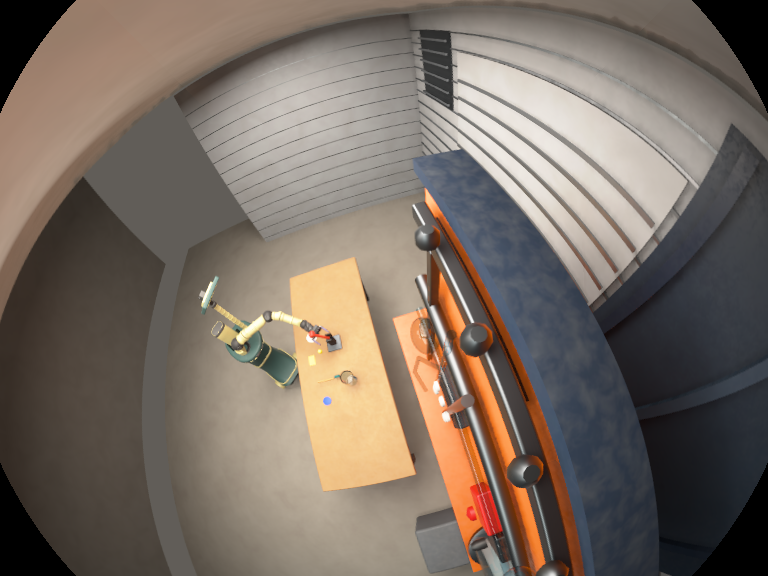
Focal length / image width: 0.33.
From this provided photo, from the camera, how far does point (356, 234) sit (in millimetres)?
3883

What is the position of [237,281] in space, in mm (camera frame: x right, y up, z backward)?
(-2474, 110, -3808)

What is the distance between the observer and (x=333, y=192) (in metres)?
3.747

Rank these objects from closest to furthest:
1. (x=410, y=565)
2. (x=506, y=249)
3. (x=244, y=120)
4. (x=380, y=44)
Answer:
1. (x=506, y=249)
2. (x=410, y=565)
3. (x=380, y=44)
4. (x=244, y=120)

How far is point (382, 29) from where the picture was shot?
1.850m

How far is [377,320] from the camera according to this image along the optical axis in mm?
3086

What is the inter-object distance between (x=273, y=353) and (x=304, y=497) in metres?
1.716

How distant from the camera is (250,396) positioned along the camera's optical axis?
277.1 centimetres

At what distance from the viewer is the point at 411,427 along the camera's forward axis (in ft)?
7.817

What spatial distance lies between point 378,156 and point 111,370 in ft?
19.023

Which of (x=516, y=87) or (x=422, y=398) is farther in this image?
(x=422, y=398)

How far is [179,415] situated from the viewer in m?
2.681

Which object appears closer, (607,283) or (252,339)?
(607,283)

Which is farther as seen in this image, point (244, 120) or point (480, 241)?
point (244, 120)

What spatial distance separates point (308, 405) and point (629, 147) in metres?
2.652

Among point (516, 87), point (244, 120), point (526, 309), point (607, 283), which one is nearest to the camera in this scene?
point (526, 309)

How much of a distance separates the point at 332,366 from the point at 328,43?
344.3 cm

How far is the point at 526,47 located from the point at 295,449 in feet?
13.324

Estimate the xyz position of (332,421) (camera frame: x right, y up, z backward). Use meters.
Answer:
(-0.409, -1.061, -1.802)

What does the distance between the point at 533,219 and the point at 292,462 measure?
11.018 ft

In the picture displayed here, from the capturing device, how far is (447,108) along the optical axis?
2.150 m

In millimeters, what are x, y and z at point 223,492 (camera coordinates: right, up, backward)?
(-2097, -2672, -2076)

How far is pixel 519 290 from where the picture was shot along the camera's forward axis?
45.4 cm
